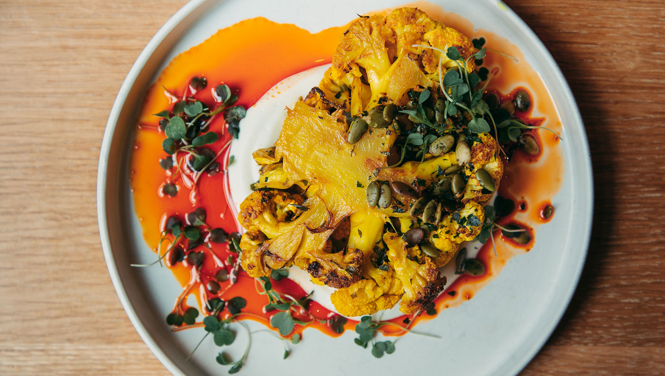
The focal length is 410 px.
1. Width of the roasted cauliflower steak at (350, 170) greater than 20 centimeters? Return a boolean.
False
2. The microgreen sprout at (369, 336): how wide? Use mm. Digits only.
22
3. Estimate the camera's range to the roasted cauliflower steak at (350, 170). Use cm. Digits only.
20.2
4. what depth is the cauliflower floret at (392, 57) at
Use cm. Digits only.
21.9
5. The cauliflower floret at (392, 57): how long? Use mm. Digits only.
77
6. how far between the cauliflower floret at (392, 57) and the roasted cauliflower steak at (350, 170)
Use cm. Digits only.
6.7
